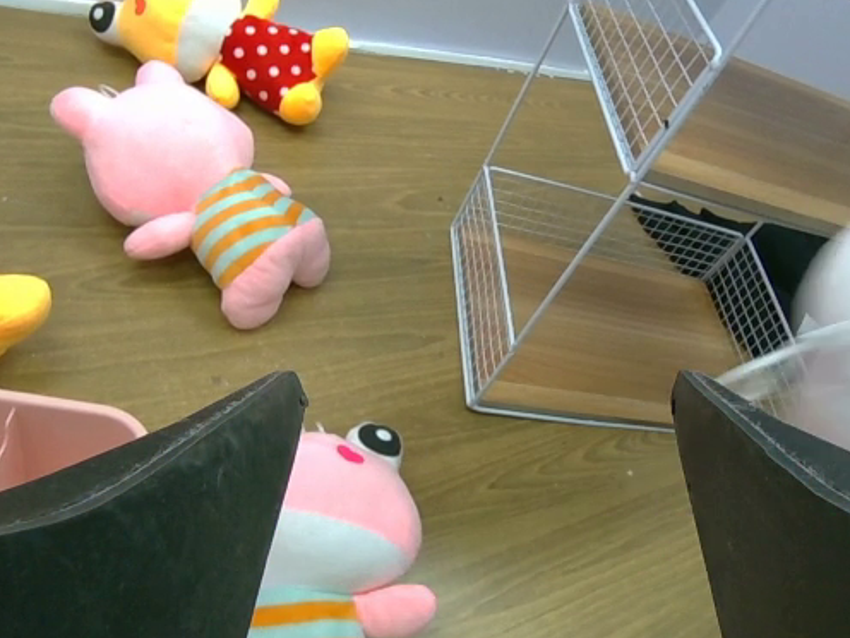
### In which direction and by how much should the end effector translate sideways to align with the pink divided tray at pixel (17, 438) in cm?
left by 23.2

